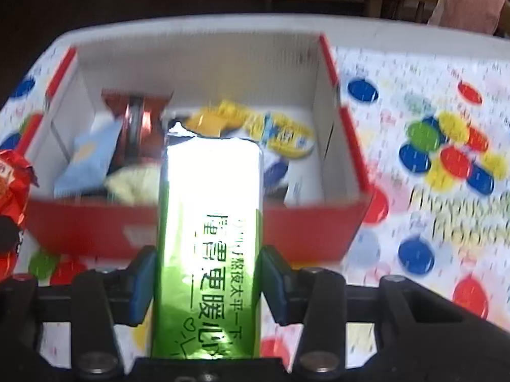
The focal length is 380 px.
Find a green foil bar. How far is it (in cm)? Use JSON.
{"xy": [208, 241], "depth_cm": 14.0}
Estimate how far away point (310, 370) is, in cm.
5.5
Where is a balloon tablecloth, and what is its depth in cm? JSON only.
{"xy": [472, 175], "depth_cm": 36.6}
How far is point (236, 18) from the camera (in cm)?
61.2
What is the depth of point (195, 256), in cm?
13.8
